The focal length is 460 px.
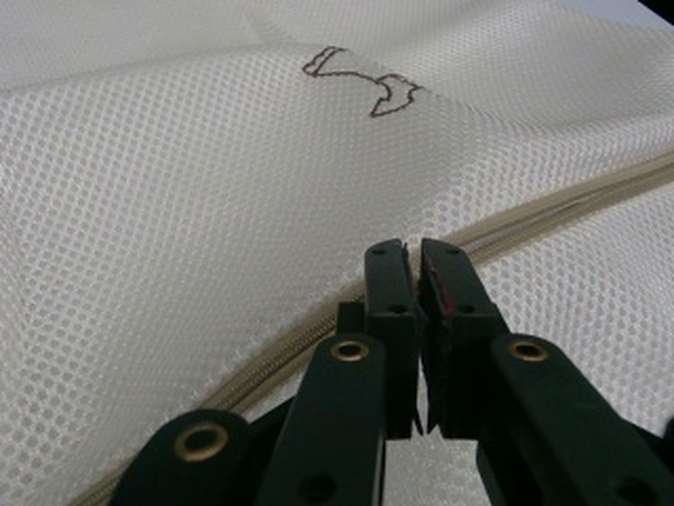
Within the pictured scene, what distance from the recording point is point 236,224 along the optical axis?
203 mm

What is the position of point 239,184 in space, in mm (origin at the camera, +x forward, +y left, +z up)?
(214, 45, 32)

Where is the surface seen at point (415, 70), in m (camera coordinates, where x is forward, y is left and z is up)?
(0.289, -0.051, 0.117)

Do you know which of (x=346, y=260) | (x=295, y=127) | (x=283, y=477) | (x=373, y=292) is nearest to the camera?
(x=283, y=477)

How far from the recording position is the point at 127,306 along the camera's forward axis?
0.182 m

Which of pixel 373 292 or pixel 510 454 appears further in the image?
pixel 373 292

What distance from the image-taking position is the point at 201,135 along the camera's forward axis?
21.9cm

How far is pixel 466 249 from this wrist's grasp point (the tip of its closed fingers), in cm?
5.0

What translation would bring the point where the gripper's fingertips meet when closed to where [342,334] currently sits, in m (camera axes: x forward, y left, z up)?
(-0.035, 0.016, -0.006)

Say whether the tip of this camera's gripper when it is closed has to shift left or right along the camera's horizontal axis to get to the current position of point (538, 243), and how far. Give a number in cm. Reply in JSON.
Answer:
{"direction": "right", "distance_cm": 5.5}

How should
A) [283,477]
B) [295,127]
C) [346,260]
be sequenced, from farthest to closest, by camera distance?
[295,127]
[346,260]
[283,477]

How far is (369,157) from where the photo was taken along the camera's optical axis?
211 mm

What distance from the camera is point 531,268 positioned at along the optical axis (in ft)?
0.505

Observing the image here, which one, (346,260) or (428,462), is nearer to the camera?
(428,462)

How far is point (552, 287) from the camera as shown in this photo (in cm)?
15.3

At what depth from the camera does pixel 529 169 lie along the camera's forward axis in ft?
0.578

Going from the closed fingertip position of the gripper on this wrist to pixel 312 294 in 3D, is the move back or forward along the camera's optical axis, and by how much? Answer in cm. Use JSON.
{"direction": "forward", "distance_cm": 3.6}

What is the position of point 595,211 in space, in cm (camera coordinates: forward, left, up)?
(17.6, -10.3, 1.6)

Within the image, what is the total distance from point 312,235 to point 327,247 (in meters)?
0.016

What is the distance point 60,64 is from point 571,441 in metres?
0.281

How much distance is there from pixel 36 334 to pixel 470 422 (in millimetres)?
159

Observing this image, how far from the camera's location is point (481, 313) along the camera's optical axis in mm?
78

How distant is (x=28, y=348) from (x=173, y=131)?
10.8 cm

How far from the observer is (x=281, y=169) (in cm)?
21.8

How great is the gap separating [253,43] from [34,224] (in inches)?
6.26

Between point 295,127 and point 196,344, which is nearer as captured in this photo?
point 196,344

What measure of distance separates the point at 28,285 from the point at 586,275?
20.5 centimetres
